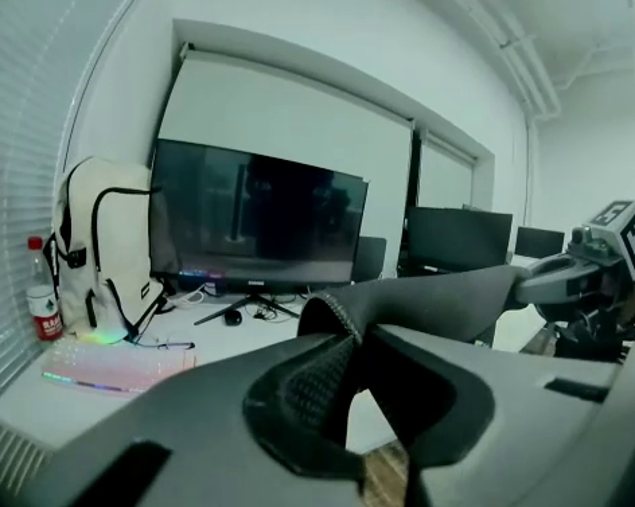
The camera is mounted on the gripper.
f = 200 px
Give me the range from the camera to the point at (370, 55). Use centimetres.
Looks like 71 cm.
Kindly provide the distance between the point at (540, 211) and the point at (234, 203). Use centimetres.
It comes to 322 cm.
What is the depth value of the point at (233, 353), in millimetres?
I'd say 461 mm.
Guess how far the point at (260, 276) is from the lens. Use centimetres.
The camera is 61 cm from the point at (260, 276).
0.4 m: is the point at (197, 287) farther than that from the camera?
yes
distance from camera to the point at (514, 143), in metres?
Somewhere near 1.31 m.
